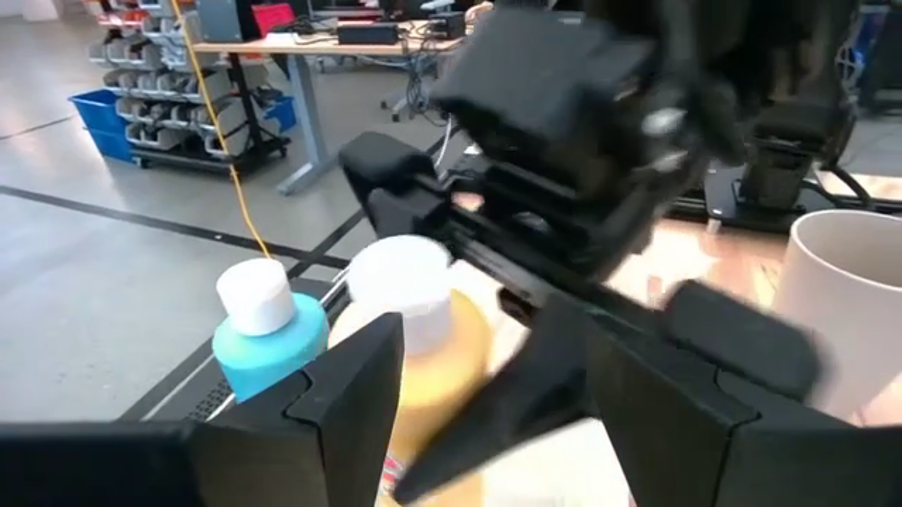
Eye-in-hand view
**Question:** If you scanned the image starting at its right edge, which would you reach last, the white cap at pixel (x=251, y=283) or the yellow paint bottle at pixel (x=399, y=273)?
**Answer:** The white cap.

**Question:** Consider two claims. First: the yellow paint bottle at pixel (x=399, y=273) is farther from the lens than the blue bottle at pixel (x=271, y=335). Second: the blue bottle at pixel (x=271, y=335) is farther from the lens than the yellow paint bottle at pixel (x=399, y=273). Which one is correct, the second claim or the first claim?
**Answer:** The second claim.

**Question:** Moving the center of a region of interest from the white cap at pixel (x=251, y=283) over to the yellow paint bottle at pixel (x=399, y=273), is the horizontal move to the right or left?
**Answer:** Right.

**Question:** Suppose you list the objects from nearest to farthest relative to the camera. Is the white cap at pixel (x=251, y=283) listed earlier than the yellow paint bottle at pixel (x=399, y=273)?
**Answer:** No.

